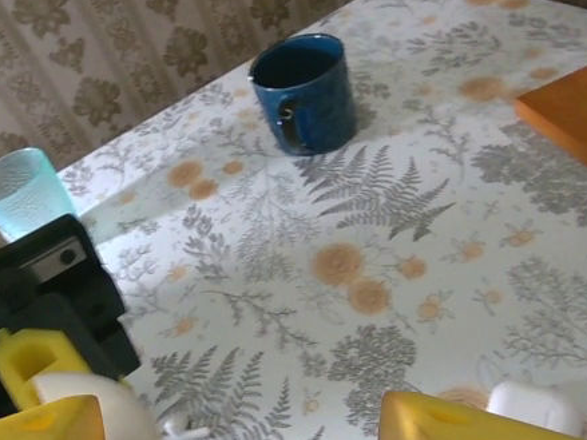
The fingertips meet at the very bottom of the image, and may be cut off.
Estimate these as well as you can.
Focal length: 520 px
### gripper has to go left to reach the white case at pixel (532,408)?
No

### gripper has to go left to reach the tiny white earbud at pixel (181,431)?
Yes

### How far up or down in the gripper frame must the TCP shift to be aligned with the tiny white earbud at pixel (181,431)?
Down by 20.8 cm

### how far ahead of the gripper tips is the tiny white earbud at pixel (181,431) along its axis
19.1 cm

